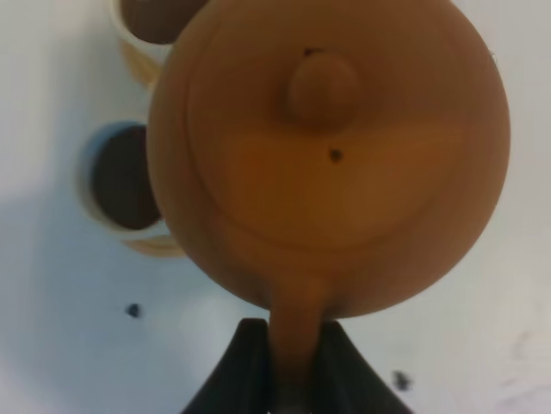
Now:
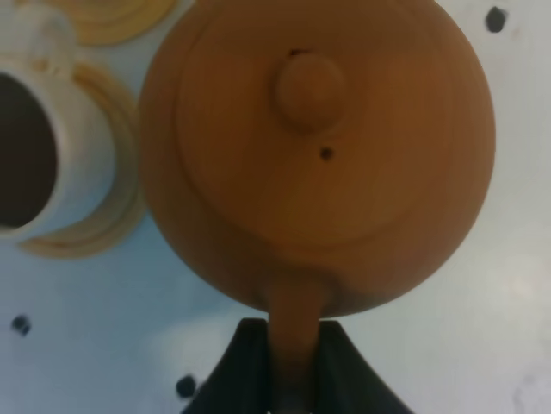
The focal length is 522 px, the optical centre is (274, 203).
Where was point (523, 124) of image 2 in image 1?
[522, 134]
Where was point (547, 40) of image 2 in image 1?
[535, 69]
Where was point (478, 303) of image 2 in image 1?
[499, 276]
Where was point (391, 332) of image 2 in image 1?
[431, 304]
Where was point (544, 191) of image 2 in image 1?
[544, 184]
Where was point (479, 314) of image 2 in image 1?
[501, 284]
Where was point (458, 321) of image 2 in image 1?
[484, 291]
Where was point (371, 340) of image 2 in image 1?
[415, 311]
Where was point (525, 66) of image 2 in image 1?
[520, 90]
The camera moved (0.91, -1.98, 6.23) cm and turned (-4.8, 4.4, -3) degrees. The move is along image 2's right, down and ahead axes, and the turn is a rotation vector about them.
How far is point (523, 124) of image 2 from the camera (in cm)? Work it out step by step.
In image 1: (522, 134)
Lens distortion: small
Without the rotation = (522, 134) rotated by (4.8, -4.4, 3) degrees = (482, 104)
Disparity in x = 482 - 523 = -41 px
Pixels from centre = 482 - 274 = 208 px
Depth = (focal length × move right - pixels from centre × move ahead) / disparity = (522 × 0.91 - 208 × 6.23) / (-41) = (475.02 - 1295.84) / (-41) = -820.82 / (-41) = 20.0 cm
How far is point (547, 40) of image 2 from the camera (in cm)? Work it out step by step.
In image 1: (535, 69)
Lens distortion: small
Without the rotation = (535, 69) rotated by (4.8, -4.4, 3) degrees = (500, 40)
Disparity in x = 500 - 547 = -47 px
Pixels from centre = 500 - 274 = 226 px
Depth = (focal length × move right - pixels from centre × move ahead) / disparity = (522 × 0.91 - 226 × 6.23) / (-47) = (475.02 - 1407.98) / (-47) = -932.96 / (-47) = 19.9 cm
